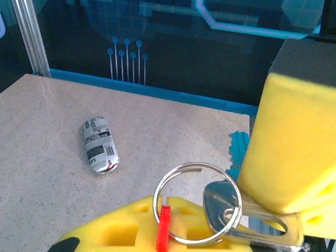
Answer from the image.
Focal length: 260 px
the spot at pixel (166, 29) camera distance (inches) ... 26.6
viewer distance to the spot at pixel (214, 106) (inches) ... 29.8
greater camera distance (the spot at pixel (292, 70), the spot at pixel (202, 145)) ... spot at pixel (202, 145)
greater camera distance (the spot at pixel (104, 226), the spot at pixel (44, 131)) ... spot at pixel (44, 131)
